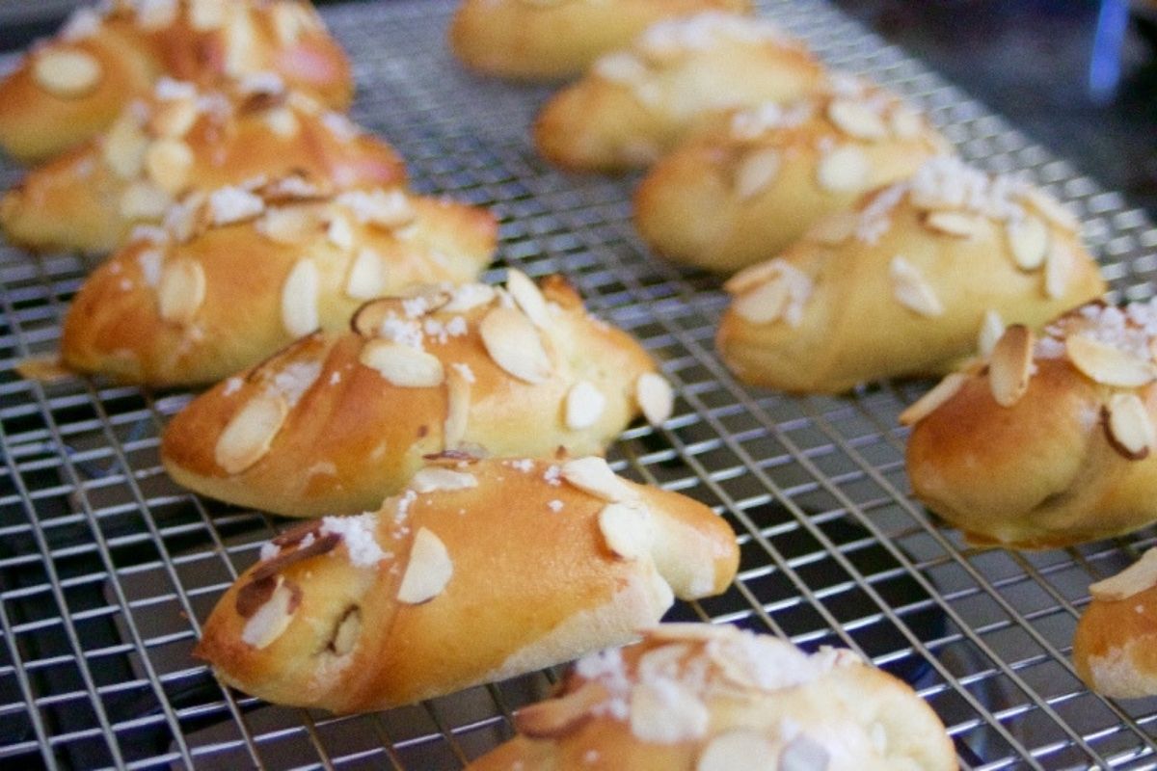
- far object the spot at pixel [795, 479] vs the baked pastry at pixel [464, 583]: the spot at pixel [795, 479]
- lens-to-almond slice at pixel [403, 364] distance: 449 mm
- measured depth of the spot at pixel [222, 536]: 452 mm
- depth of the spot at pixel [174, 567]: 440 mm
- the spot at pixel [871, 372] camera range: 495 mm
